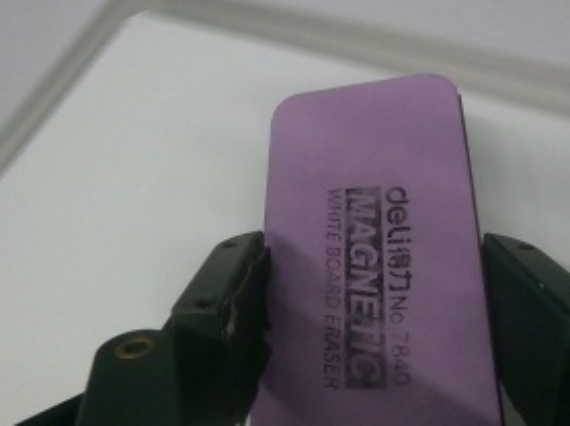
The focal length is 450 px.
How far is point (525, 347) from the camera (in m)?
0.07
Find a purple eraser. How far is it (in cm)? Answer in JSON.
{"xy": [378, 408], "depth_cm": 7.7}
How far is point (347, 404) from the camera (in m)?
0.08
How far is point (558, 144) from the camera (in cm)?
13.0
